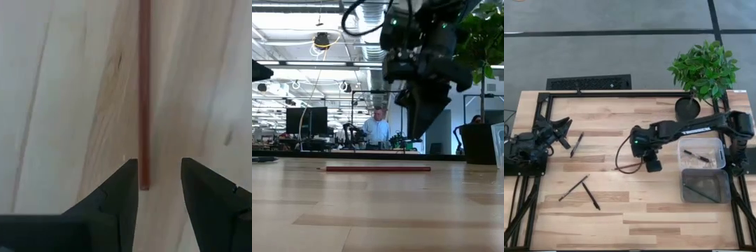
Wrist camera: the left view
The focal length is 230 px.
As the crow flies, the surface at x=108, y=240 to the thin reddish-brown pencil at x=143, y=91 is 12.0 centimetres.
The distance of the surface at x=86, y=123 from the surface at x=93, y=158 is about 2.5 centimetres.
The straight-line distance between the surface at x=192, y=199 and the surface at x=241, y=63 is 10.6 centimetres.
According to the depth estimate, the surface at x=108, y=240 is 4.6 centimetres from the camera.
